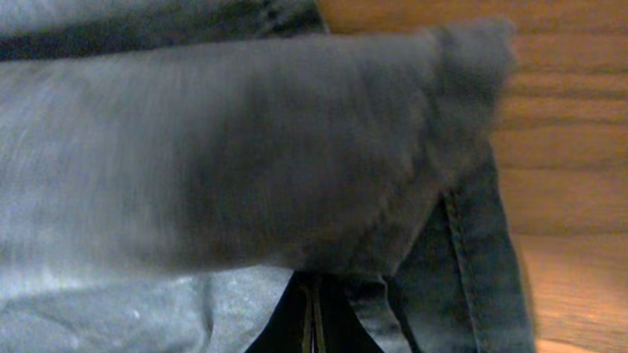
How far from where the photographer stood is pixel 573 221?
7.9 cm

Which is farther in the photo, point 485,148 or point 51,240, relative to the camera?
point 51,240

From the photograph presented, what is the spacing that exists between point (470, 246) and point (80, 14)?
12.4 centimetres

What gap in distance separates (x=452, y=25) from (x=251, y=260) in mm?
81

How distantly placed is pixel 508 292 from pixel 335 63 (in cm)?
7.7

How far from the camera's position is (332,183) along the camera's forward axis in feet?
0.281

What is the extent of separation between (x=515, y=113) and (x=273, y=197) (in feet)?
0.208

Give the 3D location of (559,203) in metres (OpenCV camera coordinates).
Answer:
(0.062, 0.007, 0.078)

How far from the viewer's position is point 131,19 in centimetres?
8.6

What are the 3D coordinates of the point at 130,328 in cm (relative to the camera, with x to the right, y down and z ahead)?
(-6.3, 5.4, 11.1)

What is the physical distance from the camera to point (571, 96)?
2.80 inches

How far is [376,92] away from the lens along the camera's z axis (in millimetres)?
78

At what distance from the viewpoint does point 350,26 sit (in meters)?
0.076

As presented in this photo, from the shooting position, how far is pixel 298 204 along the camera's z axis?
0.087 m

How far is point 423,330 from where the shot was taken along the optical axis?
0.092 metres

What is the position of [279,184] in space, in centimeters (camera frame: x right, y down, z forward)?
(-0.9, 0.3, 8.7)

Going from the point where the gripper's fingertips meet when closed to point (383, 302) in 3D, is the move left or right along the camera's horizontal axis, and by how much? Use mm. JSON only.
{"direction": "right", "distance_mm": 21}

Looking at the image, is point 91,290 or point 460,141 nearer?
point 460,141

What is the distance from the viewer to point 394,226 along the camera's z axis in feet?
0.285

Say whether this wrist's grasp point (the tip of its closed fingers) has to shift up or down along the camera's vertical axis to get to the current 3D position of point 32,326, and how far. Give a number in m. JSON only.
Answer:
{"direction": "down", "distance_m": 0.021}

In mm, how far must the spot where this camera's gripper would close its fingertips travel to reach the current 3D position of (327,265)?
11

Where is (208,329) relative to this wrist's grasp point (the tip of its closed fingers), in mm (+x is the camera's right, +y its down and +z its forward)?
(-34, 17, 10)

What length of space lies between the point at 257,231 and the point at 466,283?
6.0 cm
